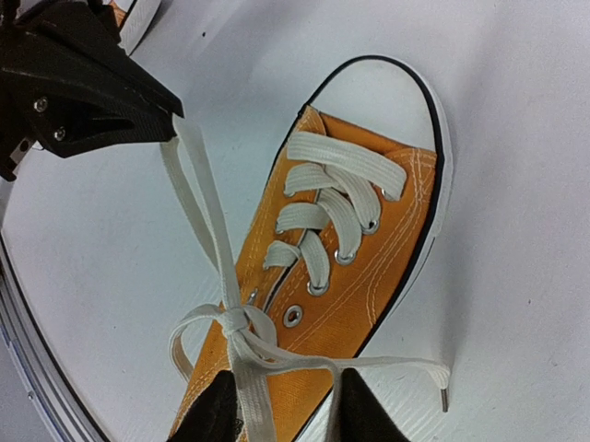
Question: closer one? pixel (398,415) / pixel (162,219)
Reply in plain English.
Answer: The closer one is pixel (398,415).

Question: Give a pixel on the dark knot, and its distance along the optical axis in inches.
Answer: I don't see any dark knot in this image.

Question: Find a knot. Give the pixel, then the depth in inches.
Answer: (235,320), 4 inches

